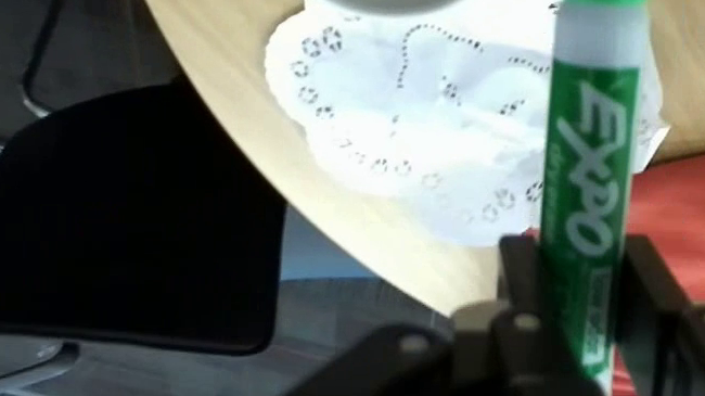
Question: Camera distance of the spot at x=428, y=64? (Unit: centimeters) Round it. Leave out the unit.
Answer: 43

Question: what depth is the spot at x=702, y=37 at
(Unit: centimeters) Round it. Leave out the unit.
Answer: 39

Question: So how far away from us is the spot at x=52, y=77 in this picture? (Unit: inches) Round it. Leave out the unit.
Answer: 68

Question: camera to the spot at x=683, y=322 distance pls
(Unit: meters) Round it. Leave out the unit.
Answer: 0.12

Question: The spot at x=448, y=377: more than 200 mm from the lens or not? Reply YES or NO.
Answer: NO

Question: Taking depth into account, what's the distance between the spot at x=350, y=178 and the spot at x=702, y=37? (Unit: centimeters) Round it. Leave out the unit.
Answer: 24

